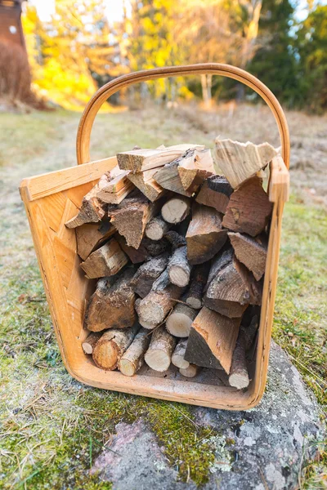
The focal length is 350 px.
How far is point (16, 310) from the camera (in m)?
0.80
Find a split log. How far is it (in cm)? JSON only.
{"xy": [151, 157], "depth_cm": 58.6}
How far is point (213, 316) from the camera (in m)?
0.56
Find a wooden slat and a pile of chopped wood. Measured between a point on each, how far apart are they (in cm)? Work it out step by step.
Wooden slat: pixel (65, 178), depth ≈ 58.8 cm
Pile of chopped wood: pixel (176, 259), depth ≈ 58.8 cm
Difference across the image ≈ 23.1 cm
Depth difference = 58.8 - 58.8 = 0.0 cm
Total distance = √(difference across the image² + depth difference²) = √(23.1² + 0.0²) = 23.1 cm
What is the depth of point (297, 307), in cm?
81.9
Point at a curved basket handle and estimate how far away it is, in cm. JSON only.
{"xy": [174, 73], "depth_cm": 62.0}
